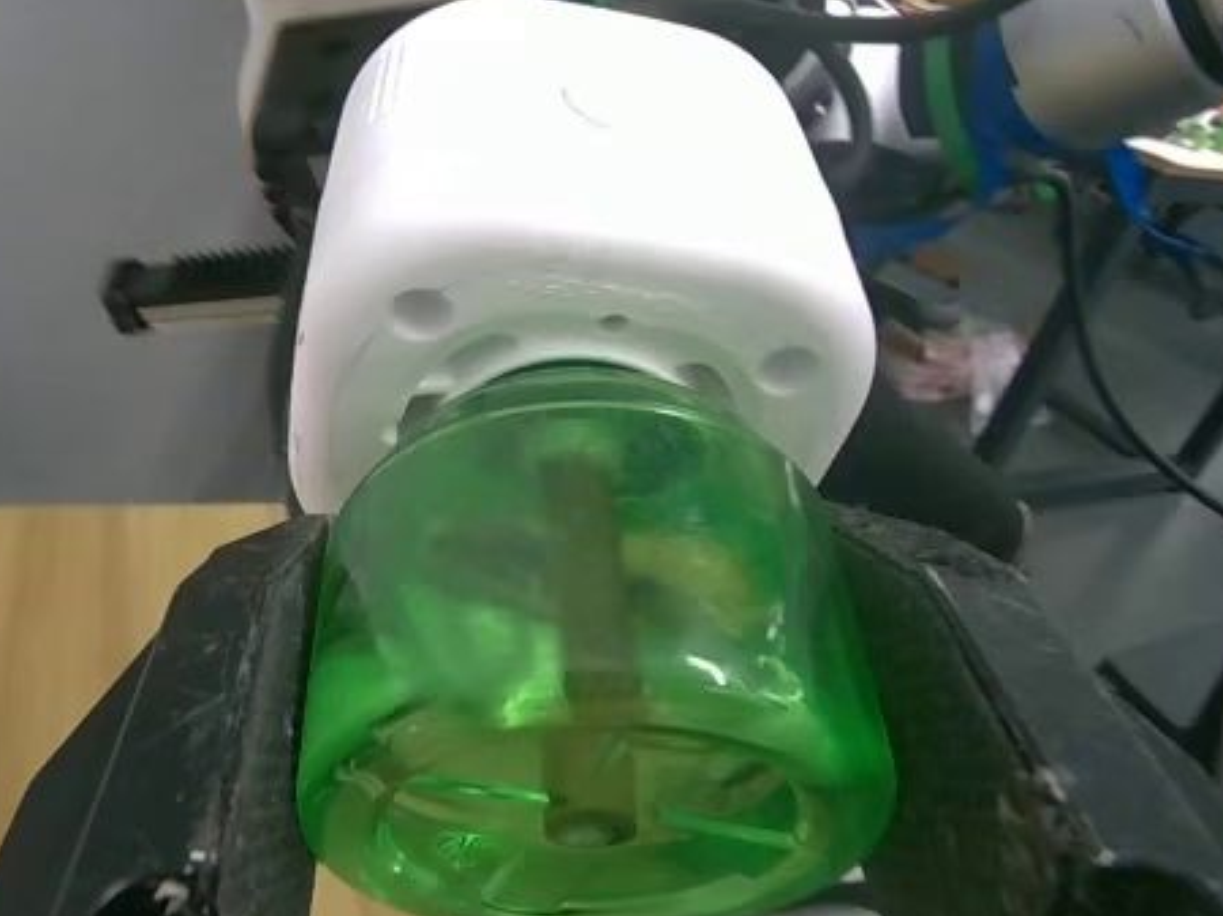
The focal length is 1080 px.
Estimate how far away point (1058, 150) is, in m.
0.31
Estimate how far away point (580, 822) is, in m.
0.08
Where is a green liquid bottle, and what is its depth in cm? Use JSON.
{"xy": [593, 718], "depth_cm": 6.9}
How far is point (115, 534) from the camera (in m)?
0.55
